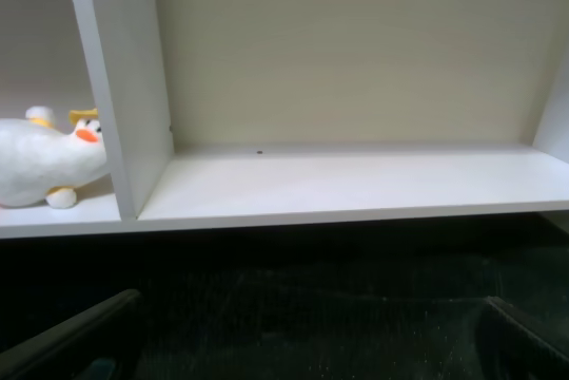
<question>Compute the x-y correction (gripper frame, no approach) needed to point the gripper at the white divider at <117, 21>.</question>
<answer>left by 16 centimetres and up by 6 centimetres</answer>
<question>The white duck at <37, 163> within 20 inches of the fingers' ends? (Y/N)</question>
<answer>Y</answer>
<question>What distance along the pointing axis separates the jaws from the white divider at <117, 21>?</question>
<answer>23 centimetres</answer>
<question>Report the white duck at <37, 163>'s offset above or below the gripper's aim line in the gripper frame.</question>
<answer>down by 4 centimetres</answer>
